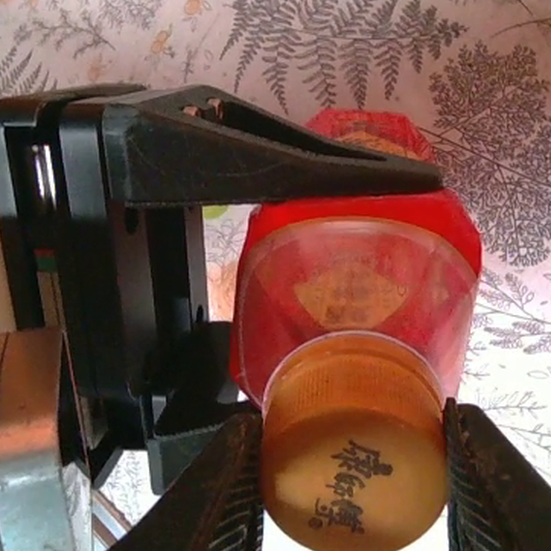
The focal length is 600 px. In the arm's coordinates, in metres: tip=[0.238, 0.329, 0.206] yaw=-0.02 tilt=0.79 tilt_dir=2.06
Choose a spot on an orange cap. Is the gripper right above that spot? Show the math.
Orange cap: at (352, 480)
Spot straight below the gripper: (351, 439)
Gap right in the image ≈ 0.003 m
Gap up in the image ≈ -0.005 m
Image right, in the arm's axes = (cos(yaw), sin(yaw)) = (cos(-0.02), sin(-0.02)) = (1.000, -0.020)
Image up, in the arm's axes = (-sin(yaw), cos(yaw)) = (0.020, 1.000)
Move = gap right × image right + gap up × image up = 0.003 × (1.000, -0.020) + (-0.005) × (0.020, 1.000) = (0.003, -0.005) m
New position = tip + move = (0.238, 0.329) + (0.003, -0.005) = (0.241, 0.324) m
Length of the move = √(0.003² + (-0.005)²) = 0.006 m
Lined up (within 0.02 m)? 0.006 < 0.02, so yes
